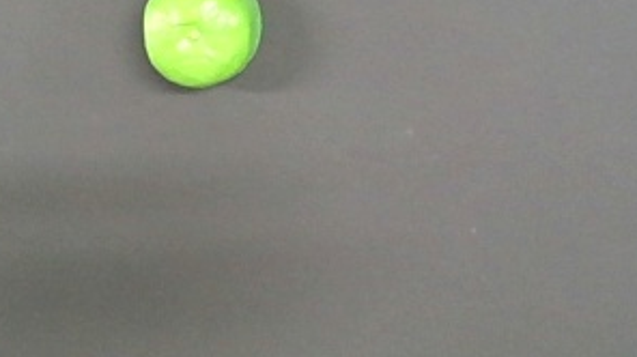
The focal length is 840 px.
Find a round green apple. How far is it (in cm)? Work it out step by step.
Location: (203, 18)
Edge pixels: (145, 26), (261, 26)
Apparent size = 261 - 145 = 116 px
True size ≈ 7.2 cm
Distance = focal length · true size / apparent size = 840 · 7.2 / 116 = 52.1 cm
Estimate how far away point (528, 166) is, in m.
0.589
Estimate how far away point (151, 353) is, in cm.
62.1
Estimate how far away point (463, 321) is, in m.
0.612
